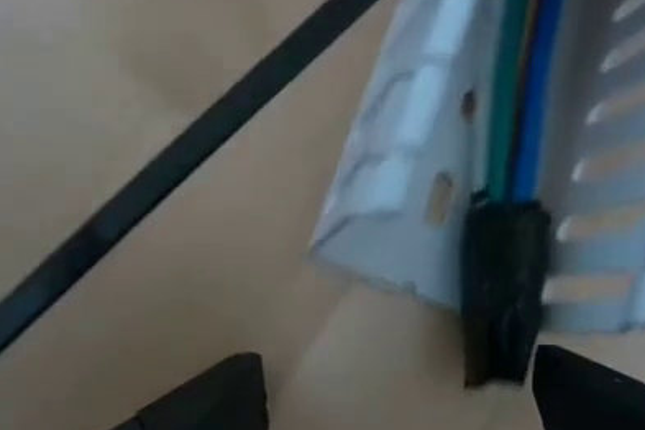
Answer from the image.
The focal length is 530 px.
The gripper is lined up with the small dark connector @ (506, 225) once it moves 2 cm right and 3 cm up.
